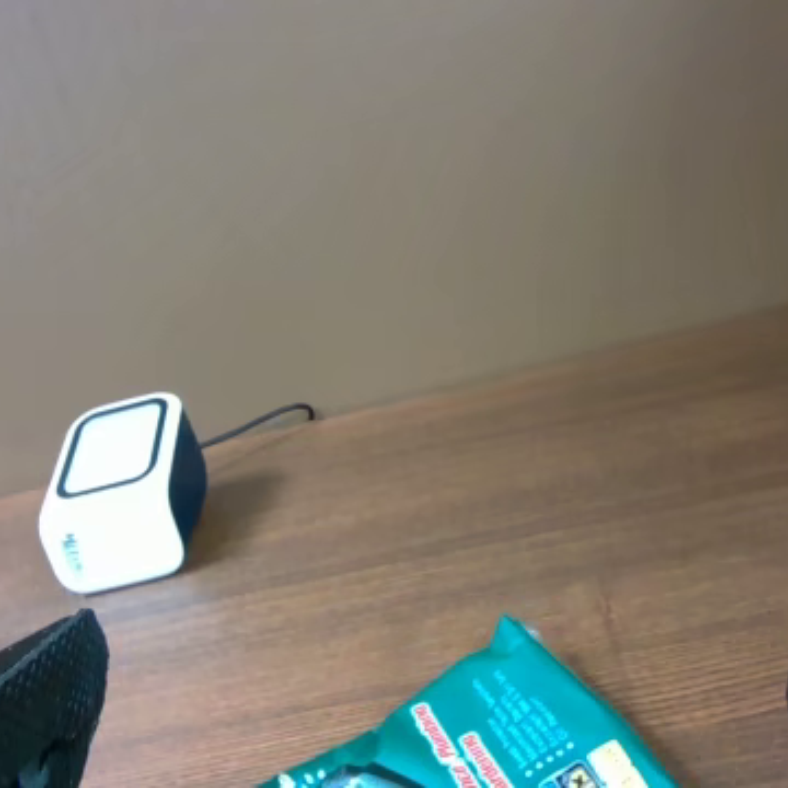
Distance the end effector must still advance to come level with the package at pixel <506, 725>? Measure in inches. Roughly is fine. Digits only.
5
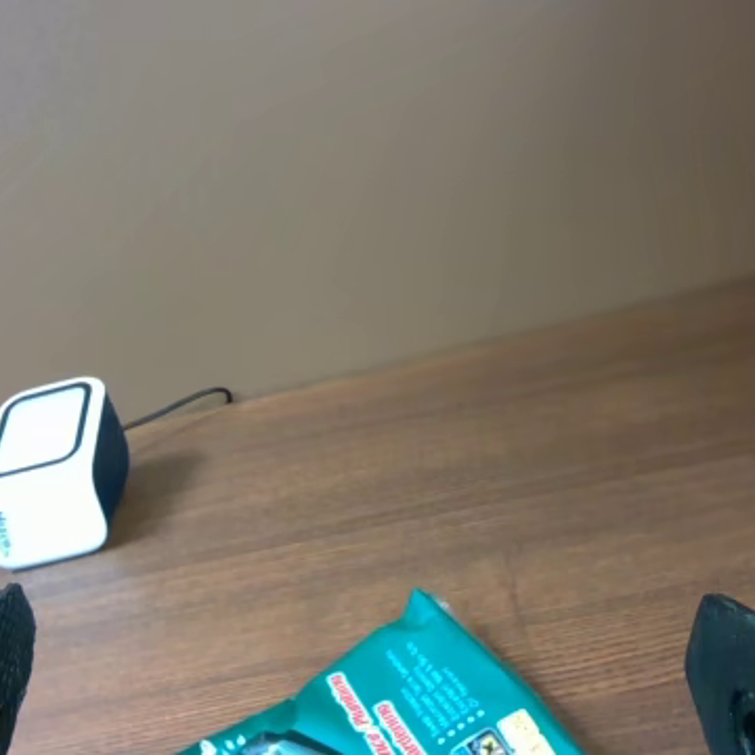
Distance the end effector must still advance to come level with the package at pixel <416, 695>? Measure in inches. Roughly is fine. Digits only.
5
